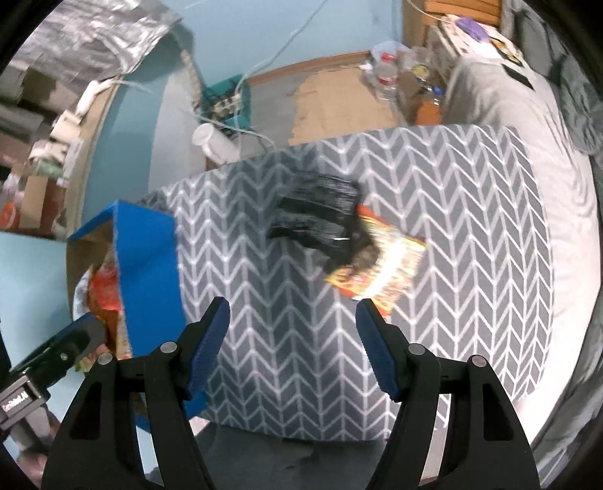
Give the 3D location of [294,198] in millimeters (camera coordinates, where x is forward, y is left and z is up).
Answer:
(236, -3, 47)

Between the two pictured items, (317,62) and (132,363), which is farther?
(317,62)

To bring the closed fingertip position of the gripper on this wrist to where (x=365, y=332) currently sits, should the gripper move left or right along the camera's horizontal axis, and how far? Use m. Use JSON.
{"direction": "right", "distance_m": 0.033}

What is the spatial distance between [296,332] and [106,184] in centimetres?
72.1

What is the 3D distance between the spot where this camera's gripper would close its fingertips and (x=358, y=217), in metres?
0.116

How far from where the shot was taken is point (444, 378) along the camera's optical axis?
0.194 ft

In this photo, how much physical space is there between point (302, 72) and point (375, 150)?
47.29 inches

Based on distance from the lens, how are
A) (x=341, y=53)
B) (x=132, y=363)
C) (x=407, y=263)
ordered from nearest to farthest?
(x=132, y=363), (x=407, y=263), (x=341, y=53)

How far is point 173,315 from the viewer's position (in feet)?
0.912

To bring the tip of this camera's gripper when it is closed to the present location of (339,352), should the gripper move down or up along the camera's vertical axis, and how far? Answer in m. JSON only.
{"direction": "down", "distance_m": 0.084}

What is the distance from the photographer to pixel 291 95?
3.535 ft

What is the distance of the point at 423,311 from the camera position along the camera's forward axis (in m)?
0.213

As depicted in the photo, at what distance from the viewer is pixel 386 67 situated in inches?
27.59

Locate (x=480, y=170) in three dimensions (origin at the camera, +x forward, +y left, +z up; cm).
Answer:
(20.2, -23.0, 8.9)

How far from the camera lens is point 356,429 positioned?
0.215 meters

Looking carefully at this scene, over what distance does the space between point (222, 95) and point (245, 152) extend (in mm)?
423

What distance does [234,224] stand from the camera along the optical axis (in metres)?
0.290

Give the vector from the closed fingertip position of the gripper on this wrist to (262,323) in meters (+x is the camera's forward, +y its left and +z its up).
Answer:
(0.137, 0.036, -0.058)

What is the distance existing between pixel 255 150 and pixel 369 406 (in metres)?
1.139

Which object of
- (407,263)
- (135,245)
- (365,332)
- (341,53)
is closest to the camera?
(365,332)

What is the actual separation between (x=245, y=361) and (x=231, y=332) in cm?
4.3

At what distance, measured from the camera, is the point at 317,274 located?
0.830 feet

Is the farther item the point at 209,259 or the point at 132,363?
the point at 209,259

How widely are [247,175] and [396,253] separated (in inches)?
8.16

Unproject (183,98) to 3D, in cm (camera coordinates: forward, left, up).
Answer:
(93.4, 55.8, 75.3)

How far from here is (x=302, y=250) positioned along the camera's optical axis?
26.1 cm

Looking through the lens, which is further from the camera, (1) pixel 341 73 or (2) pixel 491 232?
(1) pixel 341 73
